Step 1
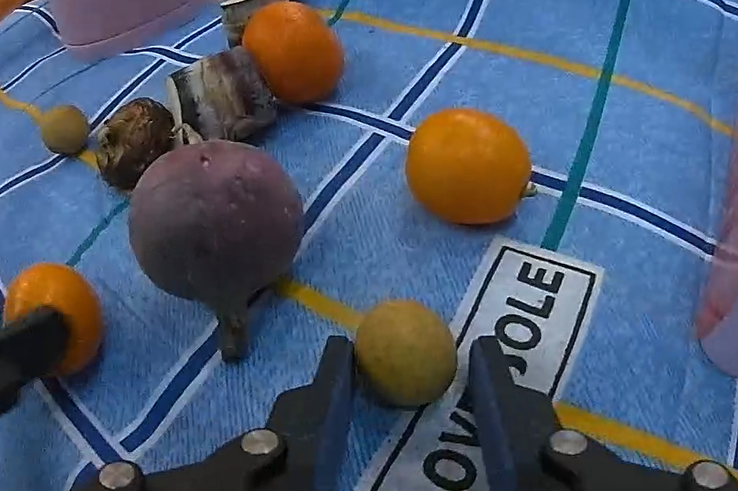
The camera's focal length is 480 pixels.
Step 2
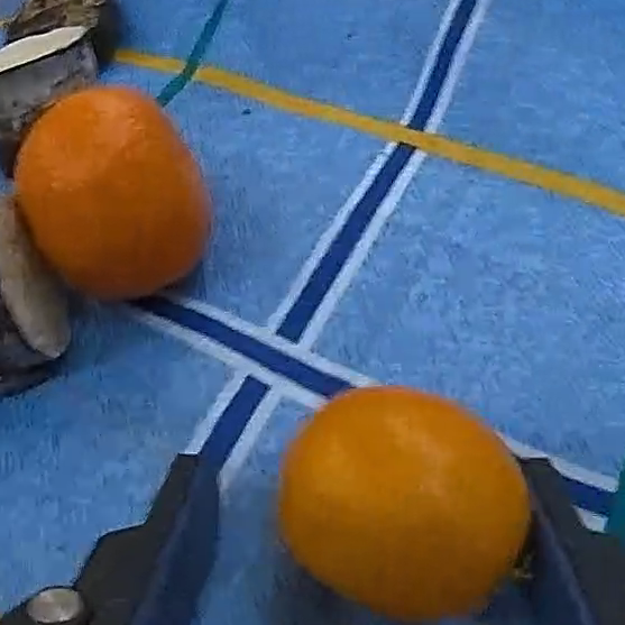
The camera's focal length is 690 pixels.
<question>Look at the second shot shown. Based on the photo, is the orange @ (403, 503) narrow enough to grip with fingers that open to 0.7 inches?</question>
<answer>no</answer>
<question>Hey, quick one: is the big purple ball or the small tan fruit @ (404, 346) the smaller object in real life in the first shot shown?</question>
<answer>the small tan fruit</answer>
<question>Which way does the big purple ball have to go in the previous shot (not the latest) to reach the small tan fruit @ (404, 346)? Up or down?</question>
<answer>down</answer>
